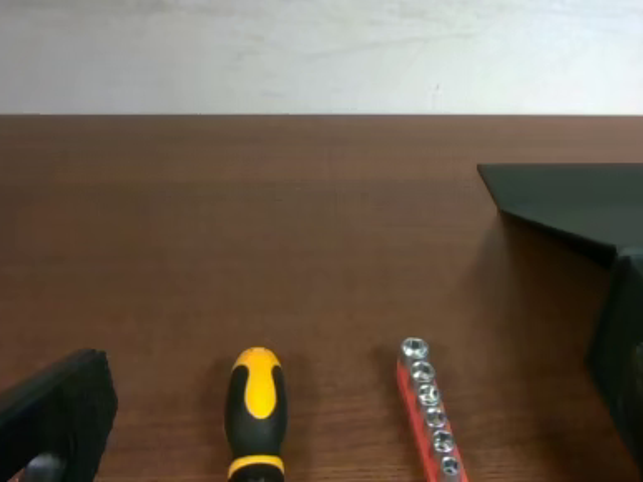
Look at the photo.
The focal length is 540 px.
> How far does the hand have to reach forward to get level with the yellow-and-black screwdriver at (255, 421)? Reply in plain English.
The approach depth from the fingertips to the yellow-and-black screwdriver at (255, 421) is about 10.6 centimeters.
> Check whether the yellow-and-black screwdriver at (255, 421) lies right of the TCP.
Nope.
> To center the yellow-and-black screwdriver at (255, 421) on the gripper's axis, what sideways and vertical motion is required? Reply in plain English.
The alignment correction needed for the yellow-and-black screwdriver at (255, 421) in the gripper frame is 5.5 centimeters to the left and 13.8 centimeters down.
